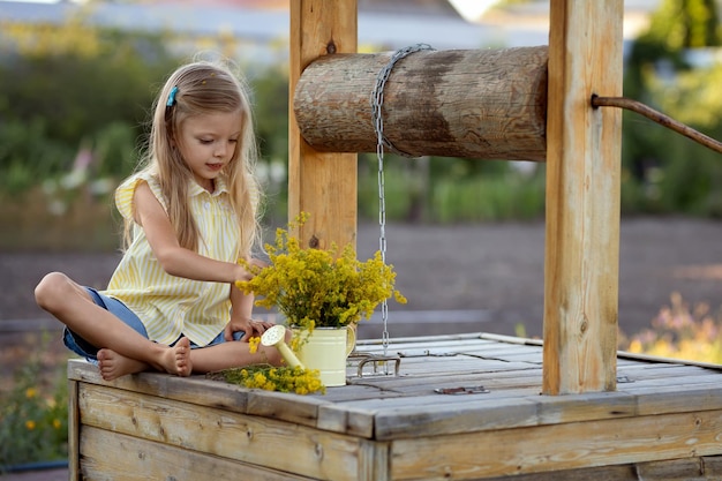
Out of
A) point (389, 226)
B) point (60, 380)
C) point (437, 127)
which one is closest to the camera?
point (437, 127)

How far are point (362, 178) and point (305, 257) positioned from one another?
20.0m

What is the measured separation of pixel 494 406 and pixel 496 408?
0.01 meters

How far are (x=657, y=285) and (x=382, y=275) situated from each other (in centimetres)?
1261

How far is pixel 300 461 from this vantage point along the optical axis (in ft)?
17.0

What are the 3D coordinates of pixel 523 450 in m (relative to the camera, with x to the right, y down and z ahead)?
(0.42, 0.55, 5.17)

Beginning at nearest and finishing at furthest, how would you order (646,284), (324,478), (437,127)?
(324,478)
(437,127)
(646,284)

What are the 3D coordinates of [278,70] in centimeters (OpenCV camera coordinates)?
(-110, -226, 2652)

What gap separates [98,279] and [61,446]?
6.83 meters

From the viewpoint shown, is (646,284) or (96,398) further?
(646,284)

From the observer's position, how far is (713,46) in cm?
4930

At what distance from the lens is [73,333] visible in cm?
628

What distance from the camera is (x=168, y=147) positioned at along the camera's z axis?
6519mm

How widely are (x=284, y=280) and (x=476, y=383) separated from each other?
672mm

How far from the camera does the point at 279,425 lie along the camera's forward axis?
17.3ft

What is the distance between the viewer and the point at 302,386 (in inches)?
213

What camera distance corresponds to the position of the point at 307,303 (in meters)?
5.67

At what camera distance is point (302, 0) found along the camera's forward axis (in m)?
7.00

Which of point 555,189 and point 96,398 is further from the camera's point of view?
point 96,398

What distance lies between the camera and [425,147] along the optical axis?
623 centimetres

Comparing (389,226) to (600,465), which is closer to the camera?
(600,465)

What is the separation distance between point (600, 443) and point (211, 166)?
1.76m

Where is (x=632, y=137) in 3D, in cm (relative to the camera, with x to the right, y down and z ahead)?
(431, -163, 3158)
